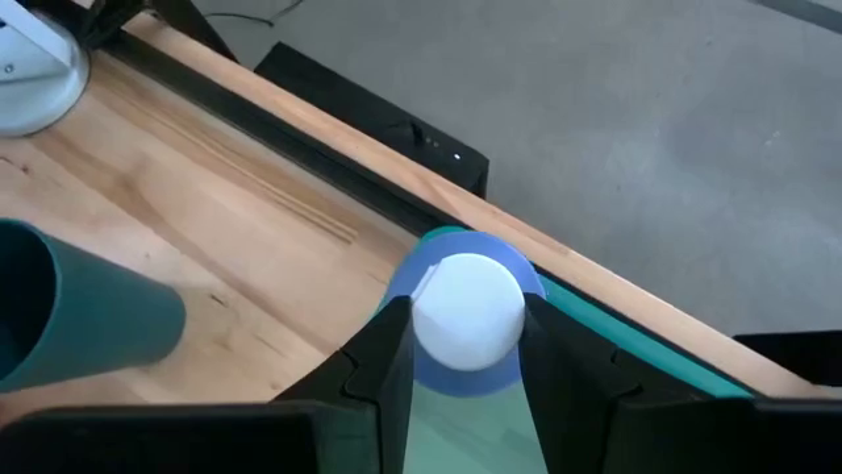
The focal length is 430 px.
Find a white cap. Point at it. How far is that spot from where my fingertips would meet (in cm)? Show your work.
Where the fingertips would meet: at (470, 308), depth ≈ 10.9 cm
White cap: at (469, 303), depth ≈ 9.7 cm
Forward = object depth − fingertip depth = 9.7 − 10.9 = -1.2 cm
Right of the fingertips ≈ -0.1 cm
Down from the fingertips ≈ -0.3 cm
Total distance = √(forward² + right² + down²) = √((-1.2)² + (-0.1)² + (-0.3)²) = 1.2 cm
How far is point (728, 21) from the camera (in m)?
1.244
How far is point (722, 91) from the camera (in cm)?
118.3
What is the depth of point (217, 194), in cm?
30.8
